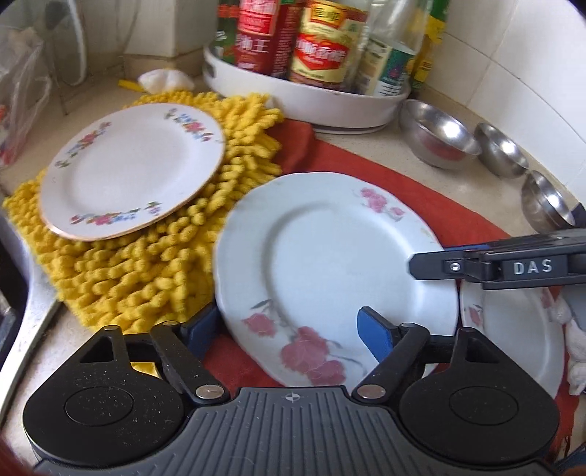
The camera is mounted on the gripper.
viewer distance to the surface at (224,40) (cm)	25.5
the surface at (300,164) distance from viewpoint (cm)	24.6
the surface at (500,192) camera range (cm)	32.7
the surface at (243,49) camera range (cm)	22.8
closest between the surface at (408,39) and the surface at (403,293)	surface at (403,293)
